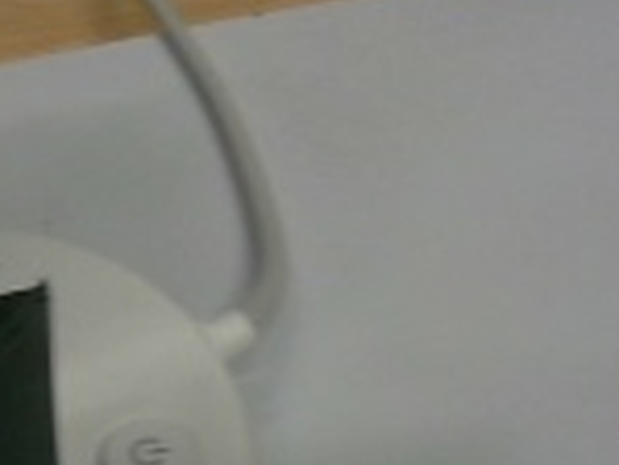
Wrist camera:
Query: Quick one: the power button at [139, 458] nearer the lens than the spot at [14, 388]?
A) No
B) Yes
Result: A
Query: Quick one: the spot at [143, 313] nearer the lens than the spot at [189, 276]?
A) Yes
B) No
Result: A
Query: Quick one: the spot at [504, 442] nearer the lens than the spot at [39, 151]?
A) No
B) Yes
Result: B
Query: Straight-line distance, the spot at [143, 313] to the spot at [14, 388]?
A) 7 inches
B) 3 inches
Result: B
Query: Depth estimate for the spot at [459, 201], please.
A) 10 inches
B) 19 inches
Result: A
